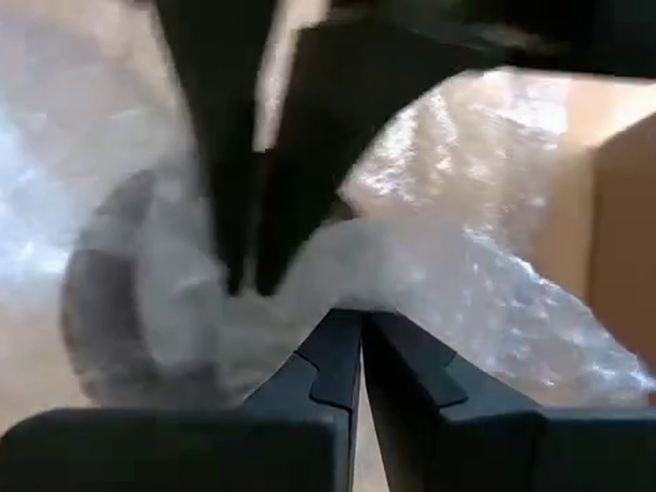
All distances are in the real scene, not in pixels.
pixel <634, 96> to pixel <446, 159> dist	13.1 cm
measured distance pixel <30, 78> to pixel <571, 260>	27.7 cm
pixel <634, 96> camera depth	25.7 cm
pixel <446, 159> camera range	22.7 cm
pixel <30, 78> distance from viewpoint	19.9 cm
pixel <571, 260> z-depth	23.0 cm
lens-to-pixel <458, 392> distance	6.1 cm
